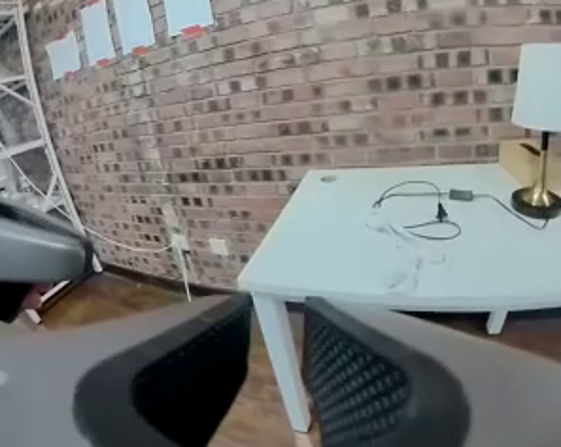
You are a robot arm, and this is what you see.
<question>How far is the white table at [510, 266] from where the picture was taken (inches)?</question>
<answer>Approx. 17.5 in.</answer>
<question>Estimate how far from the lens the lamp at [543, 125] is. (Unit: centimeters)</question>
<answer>Approx. 42.7 cm.</answer>
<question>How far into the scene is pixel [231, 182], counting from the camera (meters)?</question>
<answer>Approx. 1.191 m.</answer>
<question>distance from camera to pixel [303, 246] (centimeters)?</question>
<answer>Approx. 64.1 cm.</answer>
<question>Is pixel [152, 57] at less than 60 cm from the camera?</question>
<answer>Nope.</answer>
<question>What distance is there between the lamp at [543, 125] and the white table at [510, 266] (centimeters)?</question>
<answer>Approx. 29.3 cm.</answer>
